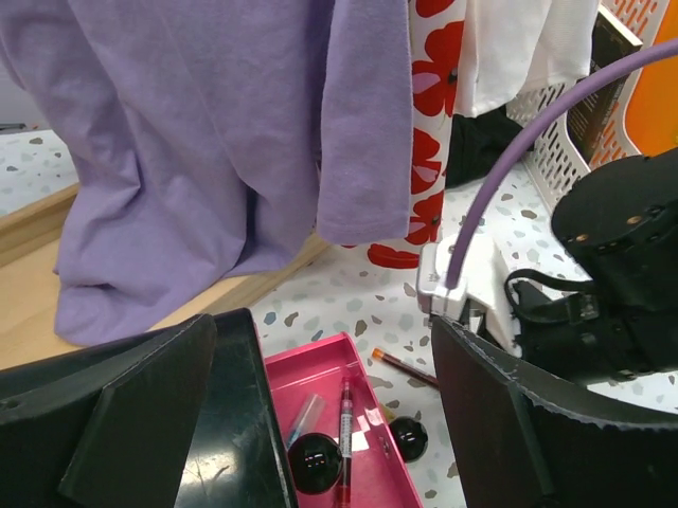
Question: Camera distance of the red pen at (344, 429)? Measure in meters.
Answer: 0.29

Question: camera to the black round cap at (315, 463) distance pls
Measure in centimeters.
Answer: 21

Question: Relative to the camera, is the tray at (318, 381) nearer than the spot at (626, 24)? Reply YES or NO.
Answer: YES.

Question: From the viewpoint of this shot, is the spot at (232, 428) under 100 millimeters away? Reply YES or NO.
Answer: NO.

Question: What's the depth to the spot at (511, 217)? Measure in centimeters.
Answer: 54

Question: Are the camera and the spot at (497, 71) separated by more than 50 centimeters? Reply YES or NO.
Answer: NO.

